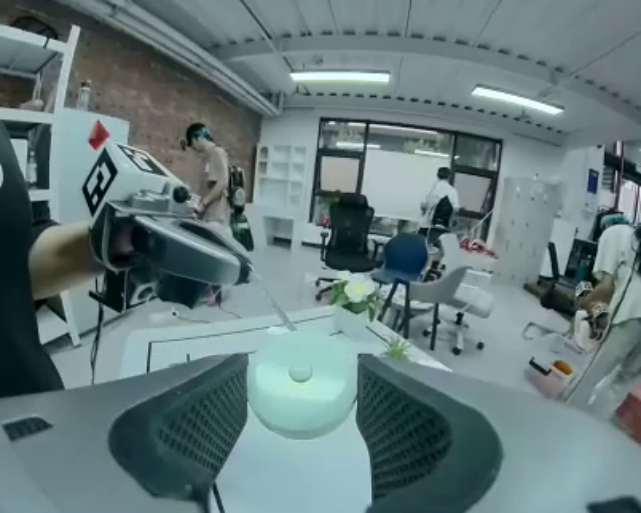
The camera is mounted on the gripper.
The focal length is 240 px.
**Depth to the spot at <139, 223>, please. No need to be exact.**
0.16 metres

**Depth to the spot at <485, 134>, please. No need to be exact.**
3.69 metres

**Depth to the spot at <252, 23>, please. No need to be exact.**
1.84 metres

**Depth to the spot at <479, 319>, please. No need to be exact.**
2.41 metres

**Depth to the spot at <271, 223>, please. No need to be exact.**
4.56 metres

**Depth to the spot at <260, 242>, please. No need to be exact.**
4.37 metres

